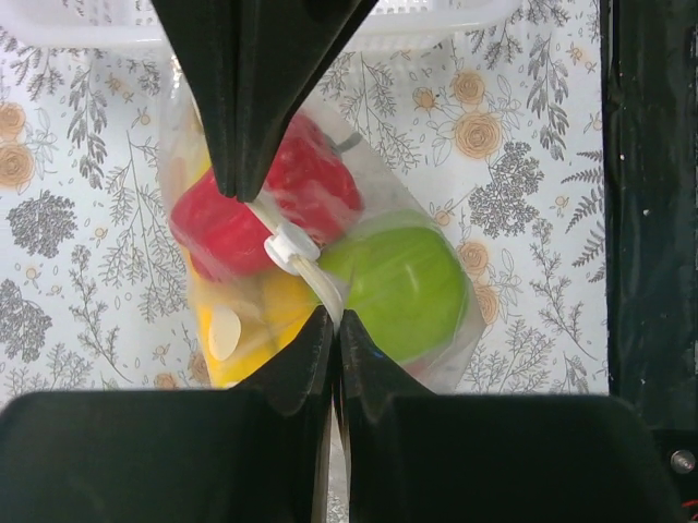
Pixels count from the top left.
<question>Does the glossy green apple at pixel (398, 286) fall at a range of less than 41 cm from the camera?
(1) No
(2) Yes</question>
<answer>2</answer>
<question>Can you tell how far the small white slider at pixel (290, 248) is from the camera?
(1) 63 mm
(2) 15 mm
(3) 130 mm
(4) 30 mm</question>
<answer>3</answer>
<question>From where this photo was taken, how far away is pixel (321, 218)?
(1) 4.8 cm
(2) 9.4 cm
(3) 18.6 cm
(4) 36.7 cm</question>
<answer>3</answer>
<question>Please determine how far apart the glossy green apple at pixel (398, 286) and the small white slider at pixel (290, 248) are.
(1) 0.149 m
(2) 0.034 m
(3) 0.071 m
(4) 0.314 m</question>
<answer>3</answer>
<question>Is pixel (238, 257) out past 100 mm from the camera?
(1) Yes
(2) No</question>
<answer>1</answer>
